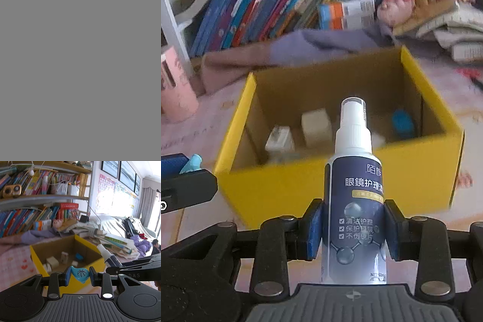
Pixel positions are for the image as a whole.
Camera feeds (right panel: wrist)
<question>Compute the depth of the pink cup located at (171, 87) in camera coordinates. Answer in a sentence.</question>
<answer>The image puts the pink cup located at (171, 87) at a depth of 53.0 centimetres.</answer>
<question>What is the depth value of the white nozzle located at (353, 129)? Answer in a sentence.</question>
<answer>In camera coordinates, the white nozzle located at (353, 129) has a depth of 15.0 centimetres.</answer>
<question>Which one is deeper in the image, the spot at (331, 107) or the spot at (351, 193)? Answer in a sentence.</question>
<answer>Between the spot at (351, 193) and the spot at (331, 107), the more distant from the lens is the spot at (331, 107).</answer>
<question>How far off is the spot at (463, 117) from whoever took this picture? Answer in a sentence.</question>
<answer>From the lens, the spot at (463, 117) is about 42.1 centimetres away.</answer>
